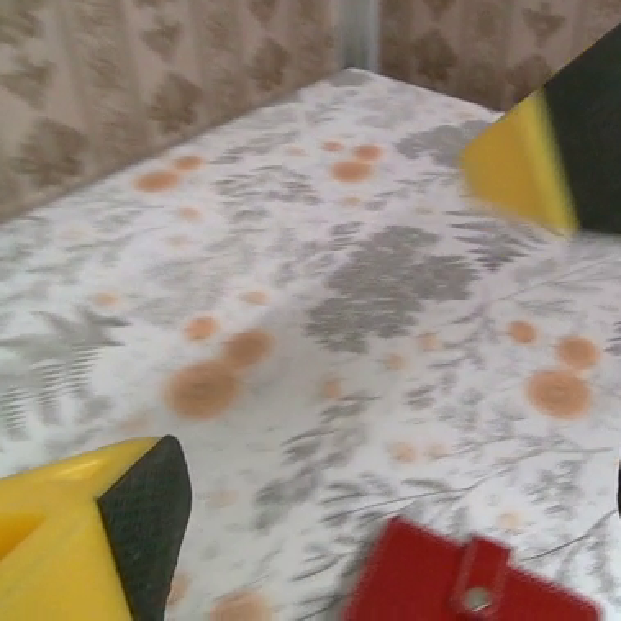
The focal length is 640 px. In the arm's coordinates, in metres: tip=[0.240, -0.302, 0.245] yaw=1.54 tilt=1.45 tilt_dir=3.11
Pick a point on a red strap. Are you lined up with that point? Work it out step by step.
Red strap: pixel (482, 567)
Spot straight below the gripper: below the image
Gap right in the image ≈ 0.038 m
Gap up in the image ≈ 0.098 m
Image right, in the arm's axes = (cos(yaw), sin(yaw)) = (cos(1.54), sin(1.54)) = (0.031, 1.000)
Image up, in the arm's axes = (-sin(yaw), cos(yaw)) = (-1.000, 0.031)
Move = gap right * image right + gap up * image up = 0.038 * (0.031, 1.000) + 0.098 * (-1.000, 0.031) = (-0.097, 0.041) m
Target = tip + move = (0.240, -0.302) + (-0.097, 0.041) = (0.143, -0.261) m
Distance to move = sqrt((-0.097)^2 + 0.041^2) = 0.105 m
Lined up (within 0.02 m)? 0.105 >= 0.02, so no
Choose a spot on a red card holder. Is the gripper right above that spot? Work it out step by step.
Red card holder: pixel (421, 575)
Spot straight below the gripper: below the image
Gap right in the image ≈ 0.010 m
Gap up in the image ≈ 0.095 m
Image right, in the arm's axes = (cos(yaw), sin(yaw)) = (cos(1.54), sin(1.54)) = (0.031, 1.000)
Image up, in the arm's axes = (-sin(yaw), cos(yaw)) = (-1.000, 0.031)
Move = gap right * image right + gap up * image up = 0.010 * (0.031, 1.000) + 0.095 * (-1.000, 0.031) = (-0.095, 0.013) m
Target = tip + move = (0.240, -0.302) + (-0.095, 0.013) = (0.145, -0.289) m
Distance to move = sqrt((-0.095)^2 + 0.013^2) = 0.096 m
Lined up (within 0.02 m)? 0.096 >= 0.02, so no
